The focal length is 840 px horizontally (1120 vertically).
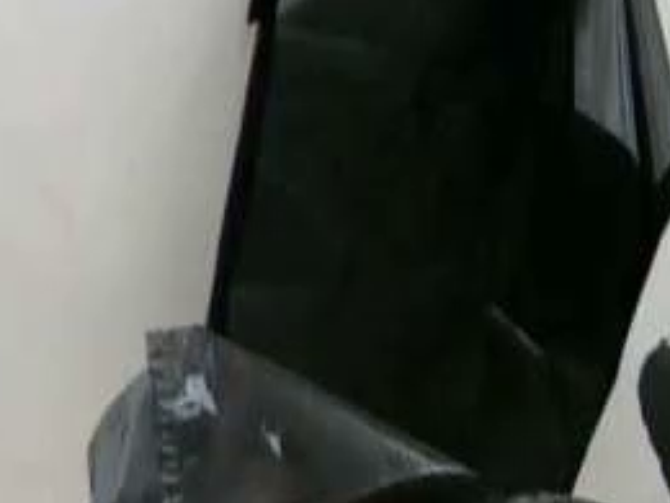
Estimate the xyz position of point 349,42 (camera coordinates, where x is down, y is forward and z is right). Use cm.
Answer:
(-9.0, 50.6, 0.7)

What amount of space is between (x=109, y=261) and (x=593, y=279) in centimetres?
30.9

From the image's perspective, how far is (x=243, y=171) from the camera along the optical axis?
0.51 meters

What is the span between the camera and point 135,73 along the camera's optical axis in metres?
0.51

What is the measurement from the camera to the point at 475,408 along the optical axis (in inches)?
24.96

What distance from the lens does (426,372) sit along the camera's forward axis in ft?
2.01

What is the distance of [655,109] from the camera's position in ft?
1.66

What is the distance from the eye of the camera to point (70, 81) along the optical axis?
0.50m

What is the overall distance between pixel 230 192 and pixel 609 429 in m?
0.36

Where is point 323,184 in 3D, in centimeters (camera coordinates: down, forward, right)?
(-3.0, 52.6, -0.8)

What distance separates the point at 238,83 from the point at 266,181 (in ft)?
0.18

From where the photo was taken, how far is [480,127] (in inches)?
21.66

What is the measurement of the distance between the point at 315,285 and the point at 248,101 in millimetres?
100

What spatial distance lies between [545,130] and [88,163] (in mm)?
285

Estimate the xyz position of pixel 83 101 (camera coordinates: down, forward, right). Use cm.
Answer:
(-6.8, 50.4, -15.4)

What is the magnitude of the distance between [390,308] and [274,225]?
0.10m

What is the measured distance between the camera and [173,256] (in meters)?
0.55

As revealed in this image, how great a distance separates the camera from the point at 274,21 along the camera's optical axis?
0.49 meters
